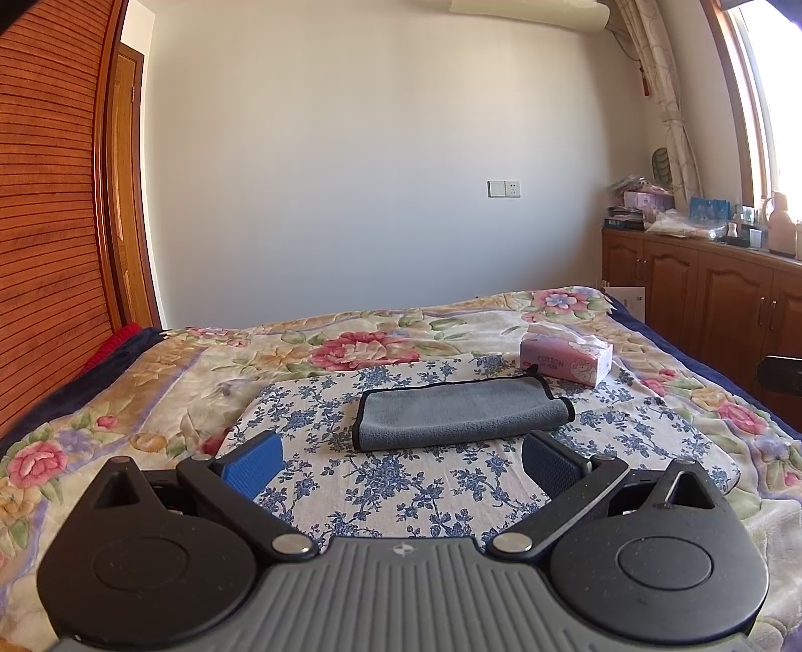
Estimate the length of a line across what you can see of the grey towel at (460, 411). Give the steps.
Physical size ≈ 29.3 cm
Edges: (354, 424), (568, 399)
Apparent size = √((568 - 354)² + (424 - 399)²) = 215 px
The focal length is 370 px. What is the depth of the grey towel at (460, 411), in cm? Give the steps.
Distance = focal length · physical size / apparent size = 370 · 29.3 / 215 = 50.4 cm
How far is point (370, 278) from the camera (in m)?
1.860
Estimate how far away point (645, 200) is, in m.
1.484
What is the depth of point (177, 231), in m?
1.686
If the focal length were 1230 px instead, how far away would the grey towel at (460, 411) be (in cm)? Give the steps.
Distance = focal length · physical size / apparent size = 1230 · 29.3 / 215 = 167.6 cm
